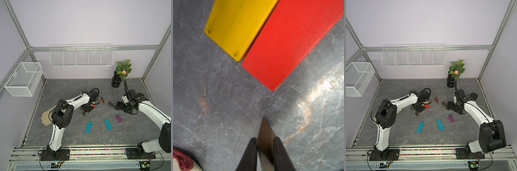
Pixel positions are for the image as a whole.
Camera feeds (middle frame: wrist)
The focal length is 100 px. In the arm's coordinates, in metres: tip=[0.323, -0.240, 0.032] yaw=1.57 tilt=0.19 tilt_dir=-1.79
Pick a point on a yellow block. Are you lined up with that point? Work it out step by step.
Yellow block: at (238, 26)
Where the gripper would land: (263, 143)
Error right in the picture ≈ -0.014 m
Error up in the picture ≈ 0.092 m
Picture right, in the arm's axes = (cos(yaw), sin(yaw)) = (cos(1.57), sin(1.57)) = (0.001, 1.000)
Picture up, in the arm's axes = (-sin(yaw), cos(yaw)) = (-1.000, 0.001)
Move = error right × picture right + error up × picture up = -0.014 × (0.001, 1.000) + 0.092 × (-1.000, 0.001) = (-0.092, -0.014) m
New position = tip + move = (0.323, -0.240) + (-0.092, -0.014) = (0.231, -0.254) m
Length of the move = √((-0.092)² + (-0.014)²) = 0.093 m
Lined up (within 0.02 m)? 0.093 ≥ 0.02, so no
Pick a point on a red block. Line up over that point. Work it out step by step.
Red block: at (293, 43)
Where the gripper would land: (263, 143)
Error right in the picture ≈ 0.018 m
Error up in the picture ≈ 0.083 m
Picture right, in the arm's axes = (cos(yaw), sin(yaw)) = (cos(1.57), sin(1.57)) = (0.001, 1.000)
Picture up, in the arm's axes = (-sin(yaw), cos(yaw)) = (-1.000, 0.001)
Move = error right × picture right + error up × picture up = 0.018 × (0.001, 1.000) + 0.083 × (-1.000, 0.001) = (-0.083, 0.018) m
New position = tip + move = (0.323, -0.240) + (-0.083, 0.018) = (0.240, -0.222) m
Length of the move = √((-0.083)² + 0.018²) = 0.085 m
Lined up already (within 0.02 m)? 0.085 ≥ 0.02, so no
